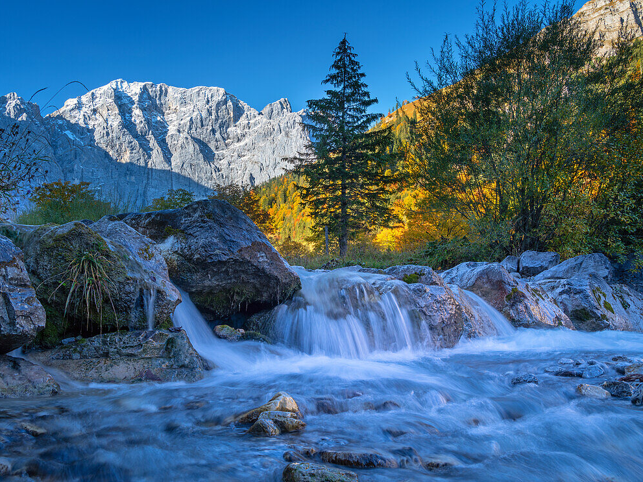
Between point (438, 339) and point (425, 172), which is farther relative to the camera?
point (425, 172)

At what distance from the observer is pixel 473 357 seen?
603 centimetres

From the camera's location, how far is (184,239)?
20.3 ft

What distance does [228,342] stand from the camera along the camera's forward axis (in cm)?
598

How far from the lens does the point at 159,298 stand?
15.6 ft

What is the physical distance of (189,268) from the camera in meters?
6.09

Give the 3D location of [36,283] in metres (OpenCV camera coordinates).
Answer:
(-3.25, 0.48, 4.11)

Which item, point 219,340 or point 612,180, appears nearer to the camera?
point 219,340

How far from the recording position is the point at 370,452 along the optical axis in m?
2.44

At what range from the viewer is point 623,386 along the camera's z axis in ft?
12.6

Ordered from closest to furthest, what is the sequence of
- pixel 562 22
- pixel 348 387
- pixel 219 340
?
pixel 348 387 → pixel 219 340 → pixel 562 22

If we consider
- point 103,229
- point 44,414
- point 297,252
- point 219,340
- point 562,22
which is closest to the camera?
point 44,414

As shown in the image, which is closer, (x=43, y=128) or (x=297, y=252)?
(x=43, y=128)

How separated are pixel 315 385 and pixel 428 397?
4.31 ft

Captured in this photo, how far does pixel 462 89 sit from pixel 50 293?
13.7 meters

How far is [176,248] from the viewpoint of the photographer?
6.15 m

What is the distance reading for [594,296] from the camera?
8.56 m

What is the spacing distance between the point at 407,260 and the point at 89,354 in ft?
38.1

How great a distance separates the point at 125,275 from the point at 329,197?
16338mm

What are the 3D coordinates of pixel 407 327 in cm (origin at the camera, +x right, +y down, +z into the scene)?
(162, 161, 669)

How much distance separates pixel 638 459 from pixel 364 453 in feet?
7.11

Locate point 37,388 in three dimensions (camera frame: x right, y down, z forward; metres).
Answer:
(-2.61, 1.36, 3.33)

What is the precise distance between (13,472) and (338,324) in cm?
507
